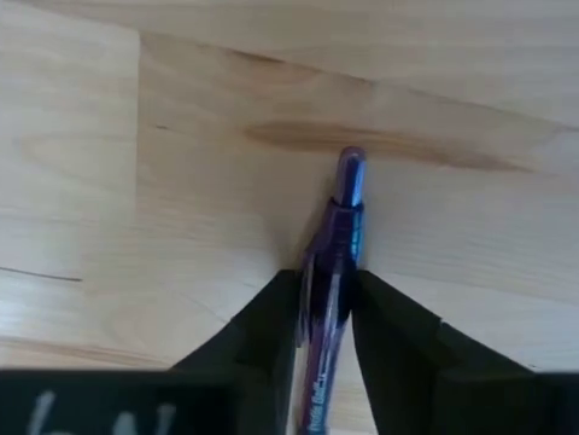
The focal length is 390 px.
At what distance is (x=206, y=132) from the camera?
8.2cm

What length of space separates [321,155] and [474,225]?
0.136ft

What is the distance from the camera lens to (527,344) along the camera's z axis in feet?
0.372

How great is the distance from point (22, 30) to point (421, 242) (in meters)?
0.095

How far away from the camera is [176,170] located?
0.282 feet

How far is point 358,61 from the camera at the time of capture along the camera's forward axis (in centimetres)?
7.5

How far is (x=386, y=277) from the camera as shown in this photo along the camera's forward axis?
10.1cm

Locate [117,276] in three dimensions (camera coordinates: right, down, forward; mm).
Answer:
(-45, 15, 100)

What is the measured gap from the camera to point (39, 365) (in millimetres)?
117

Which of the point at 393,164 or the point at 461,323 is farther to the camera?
the point at 461,323

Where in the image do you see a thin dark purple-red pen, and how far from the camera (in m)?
[335, 242], 0.091 m

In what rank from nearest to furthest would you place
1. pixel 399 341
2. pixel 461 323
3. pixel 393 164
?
pixel 399 341 < pixel 393 164 < pixel 461 323

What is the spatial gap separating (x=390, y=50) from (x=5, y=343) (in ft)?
0.425

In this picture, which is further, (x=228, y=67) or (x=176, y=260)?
(x=176, y=260)

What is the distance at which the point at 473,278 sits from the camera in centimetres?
10.1

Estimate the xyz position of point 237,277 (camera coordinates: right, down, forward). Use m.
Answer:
(-0.014, 0.015, 0.101)

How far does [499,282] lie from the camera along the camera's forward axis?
0.102m

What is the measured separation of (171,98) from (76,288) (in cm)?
5.9
